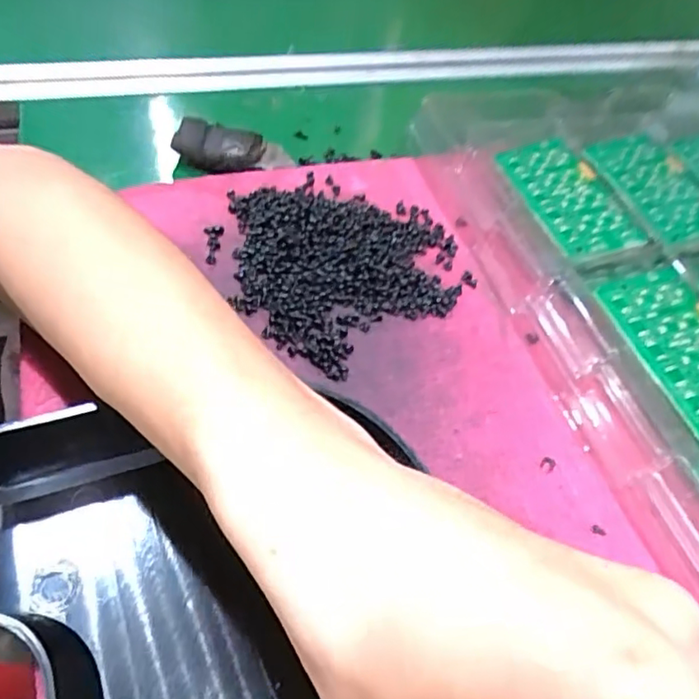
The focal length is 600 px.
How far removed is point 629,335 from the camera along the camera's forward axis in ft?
1.007

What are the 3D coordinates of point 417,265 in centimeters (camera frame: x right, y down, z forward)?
(3.7, -4.6, 33.4)

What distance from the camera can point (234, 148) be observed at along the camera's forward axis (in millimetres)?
356

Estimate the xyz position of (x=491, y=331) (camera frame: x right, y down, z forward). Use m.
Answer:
(0.074, -0.009, 0.322)

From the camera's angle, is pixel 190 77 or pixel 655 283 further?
pixel 190 77

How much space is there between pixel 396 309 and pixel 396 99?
183mm

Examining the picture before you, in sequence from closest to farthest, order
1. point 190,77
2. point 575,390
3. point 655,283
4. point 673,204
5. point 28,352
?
point 28,352 → point 575,390 → point 655,283 → point 673,204 → point 190,77

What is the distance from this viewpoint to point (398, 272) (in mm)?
324

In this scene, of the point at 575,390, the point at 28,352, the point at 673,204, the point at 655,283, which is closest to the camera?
the point at 28,352

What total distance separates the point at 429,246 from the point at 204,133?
0.151 meters

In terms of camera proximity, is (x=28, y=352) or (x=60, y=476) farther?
(x=28, y=352)

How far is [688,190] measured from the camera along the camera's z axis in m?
0.380

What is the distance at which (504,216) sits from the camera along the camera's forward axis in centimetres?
33.8

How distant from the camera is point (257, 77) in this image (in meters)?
0.427

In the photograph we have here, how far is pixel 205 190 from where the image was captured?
1.130ft

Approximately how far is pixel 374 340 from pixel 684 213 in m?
0.207

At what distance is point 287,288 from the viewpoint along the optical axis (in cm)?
30.6

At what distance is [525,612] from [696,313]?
24.8 centimetres

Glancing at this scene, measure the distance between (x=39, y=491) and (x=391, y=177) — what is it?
0.261 meters

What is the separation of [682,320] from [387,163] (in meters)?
0.187

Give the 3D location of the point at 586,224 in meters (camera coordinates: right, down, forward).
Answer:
(0.129, -0.069, 0.342)

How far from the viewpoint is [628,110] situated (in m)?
0.422

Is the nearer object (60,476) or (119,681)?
(119,681)
